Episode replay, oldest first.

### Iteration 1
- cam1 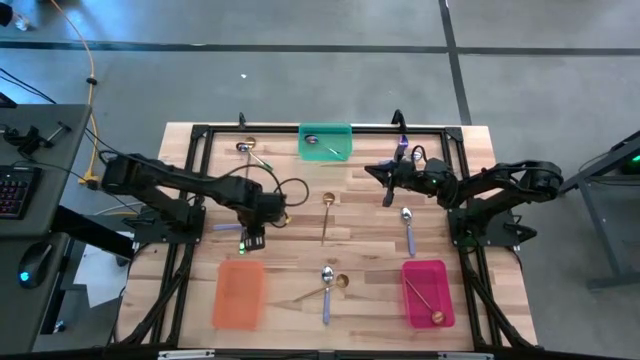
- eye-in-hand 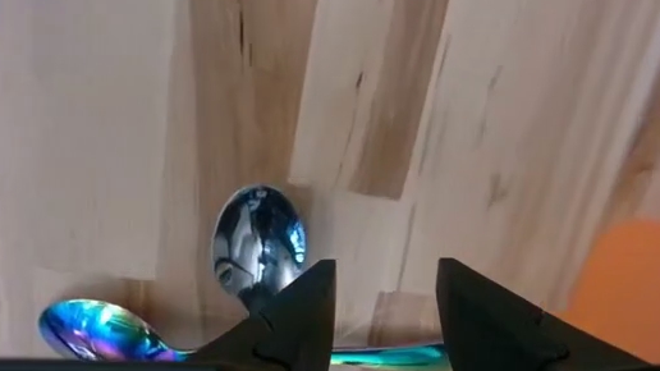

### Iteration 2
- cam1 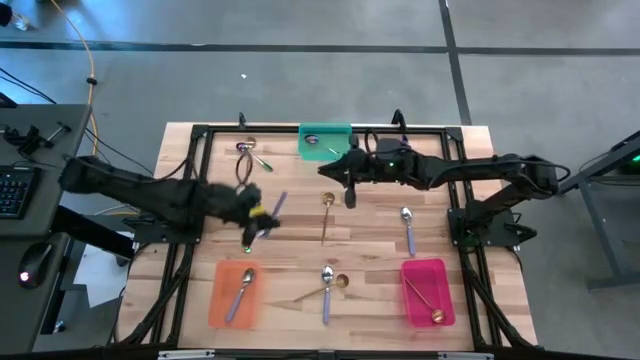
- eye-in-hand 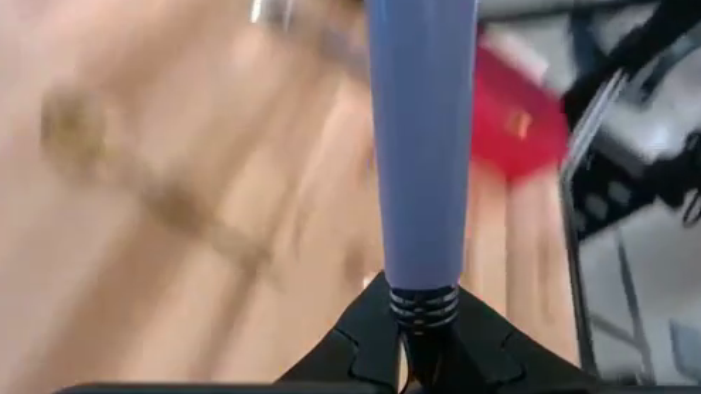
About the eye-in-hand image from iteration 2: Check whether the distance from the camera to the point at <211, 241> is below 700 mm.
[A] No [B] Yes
[B] Yes
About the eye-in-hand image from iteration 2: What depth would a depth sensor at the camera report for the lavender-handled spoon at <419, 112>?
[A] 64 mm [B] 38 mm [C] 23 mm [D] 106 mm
[A] 64 mm
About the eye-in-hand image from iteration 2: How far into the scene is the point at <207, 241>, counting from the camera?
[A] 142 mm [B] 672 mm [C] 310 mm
[C] 310 mm
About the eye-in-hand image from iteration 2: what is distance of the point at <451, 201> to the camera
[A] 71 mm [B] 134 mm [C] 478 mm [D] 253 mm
[A] 71 mm
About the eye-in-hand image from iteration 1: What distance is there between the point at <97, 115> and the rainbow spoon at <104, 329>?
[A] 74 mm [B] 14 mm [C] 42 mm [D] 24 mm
[A] 74 mm
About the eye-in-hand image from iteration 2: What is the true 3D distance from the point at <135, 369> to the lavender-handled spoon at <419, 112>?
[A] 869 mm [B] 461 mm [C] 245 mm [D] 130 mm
[C] 245 mm
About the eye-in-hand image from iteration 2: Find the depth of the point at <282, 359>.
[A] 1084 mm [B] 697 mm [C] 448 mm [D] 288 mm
[D] 288 mm
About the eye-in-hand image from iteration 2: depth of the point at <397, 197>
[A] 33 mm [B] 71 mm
[B] 71 mm
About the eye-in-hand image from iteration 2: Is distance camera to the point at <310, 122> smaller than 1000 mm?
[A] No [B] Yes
[B] Yes
